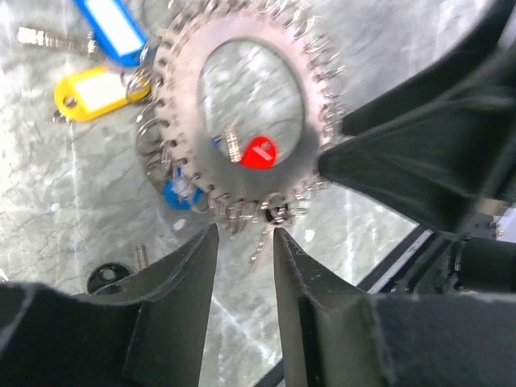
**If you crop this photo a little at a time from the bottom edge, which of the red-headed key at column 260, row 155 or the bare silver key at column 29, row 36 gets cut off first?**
the red-headed key

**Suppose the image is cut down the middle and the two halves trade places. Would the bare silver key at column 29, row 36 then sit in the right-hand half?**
yes

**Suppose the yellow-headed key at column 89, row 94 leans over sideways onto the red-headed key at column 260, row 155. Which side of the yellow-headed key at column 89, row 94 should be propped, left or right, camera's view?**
right

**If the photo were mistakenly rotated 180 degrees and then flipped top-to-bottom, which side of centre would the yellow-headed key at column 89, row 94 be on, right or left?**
right

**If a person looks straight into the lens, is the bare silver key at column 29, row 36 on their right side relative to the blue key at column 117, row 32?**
yes

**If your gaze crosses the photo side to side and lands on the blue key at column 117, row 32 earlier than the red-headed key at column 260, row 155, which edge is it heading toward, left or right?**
right

